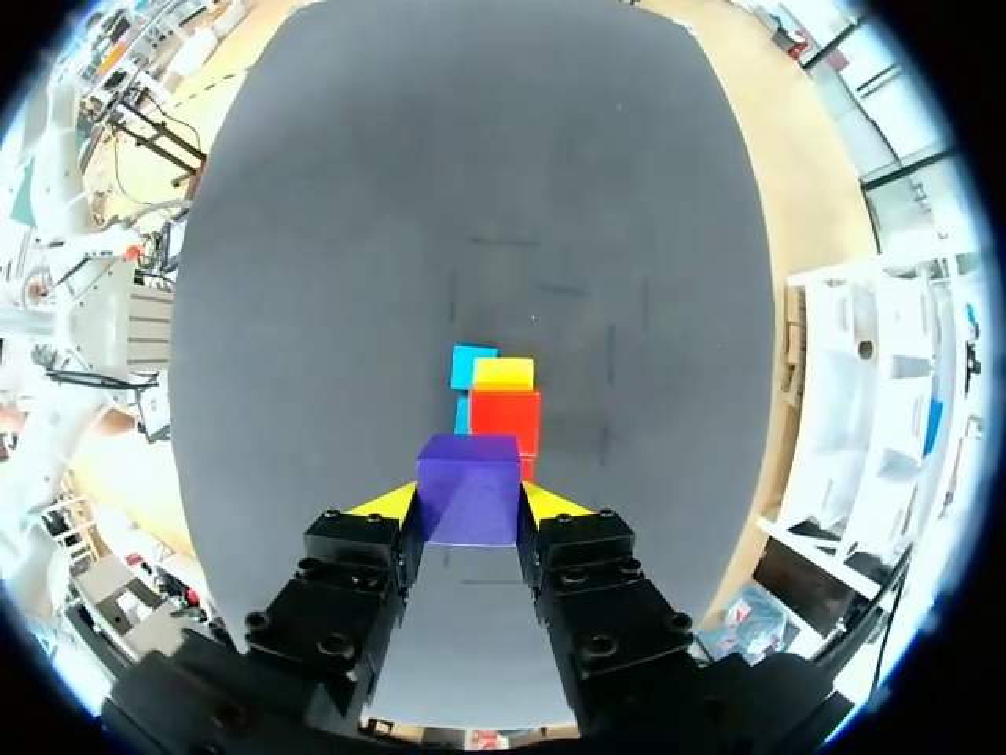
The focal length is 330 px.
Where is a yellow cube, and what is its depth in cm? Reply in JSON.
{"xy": [497, 373], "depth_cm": 16.8}
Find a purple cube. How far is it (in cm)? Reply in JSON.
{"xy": [466, 472], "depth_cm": 10.4}
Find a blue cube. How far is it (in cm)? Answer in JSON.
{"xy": [462, 365], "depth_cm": 22.5}
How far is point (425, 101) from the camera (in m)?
0.245
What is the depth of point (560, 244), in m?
0.251
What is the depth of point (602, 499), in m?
0.258
